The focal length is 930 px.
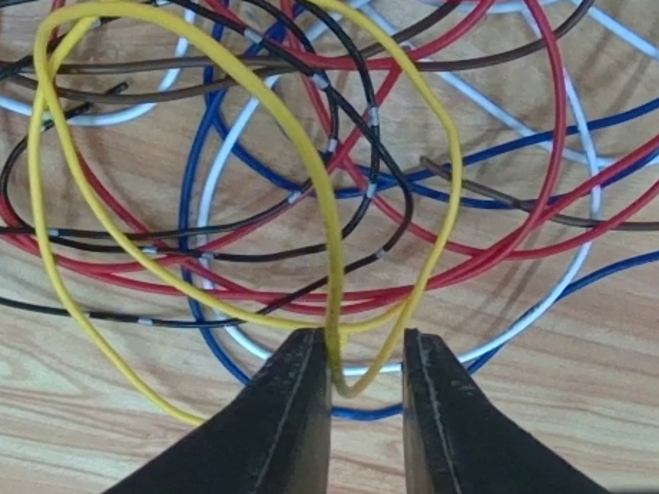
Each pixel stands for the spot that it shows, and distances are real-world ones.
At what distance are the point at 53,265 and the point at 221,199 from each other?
35mm

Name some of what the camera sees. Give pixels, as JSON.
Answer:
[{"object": "tangled cables", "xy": [323, 13]}]

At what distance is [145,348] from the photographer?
0.659ft

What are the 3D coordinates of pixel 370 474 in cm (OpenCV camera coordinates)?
(1.0, 5.5, 22.4)

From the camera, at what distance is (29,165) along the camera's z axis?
167 millimetres

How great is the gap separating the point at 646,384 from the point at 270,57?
0.125 meters

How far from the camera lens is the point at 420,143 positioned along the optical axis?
19.1 cm

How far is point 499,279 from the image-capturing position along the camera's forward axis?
20.7cm

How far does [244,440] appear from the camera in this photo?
9.9 centimetres

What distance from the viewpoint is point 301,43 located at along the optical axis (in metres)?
0.173

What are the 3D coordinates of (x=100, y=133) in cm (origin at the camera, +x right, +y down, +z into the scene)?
(-4.4, -2.2, 18.0)

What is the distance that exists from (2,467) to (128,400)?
0.032 m

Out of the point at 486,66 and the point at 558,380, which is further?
the point at 558,380

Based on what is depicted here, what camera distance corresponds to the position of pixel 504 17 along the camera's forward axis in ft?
0.598

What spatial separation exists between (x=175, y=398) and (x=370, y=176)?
0.067 m

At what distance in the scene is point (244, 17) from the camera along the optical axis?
171 millimetres

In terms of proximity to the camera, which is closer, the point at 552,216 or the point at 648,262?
the point at 552,216

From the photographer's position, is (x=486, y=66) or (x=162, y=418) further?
(x=162, y=418)
